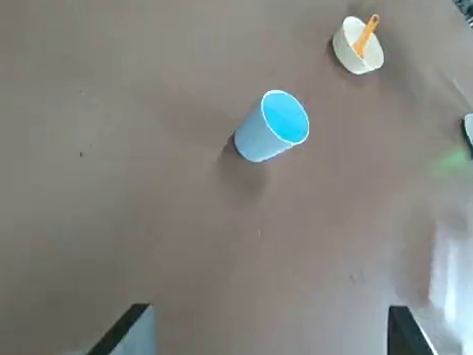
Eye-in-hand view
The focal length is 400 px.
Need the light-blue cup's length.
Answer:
4.1 inches
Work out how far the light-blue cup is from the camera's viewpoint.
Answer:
19.0 inches
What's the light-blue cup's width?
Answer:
2.6 inches
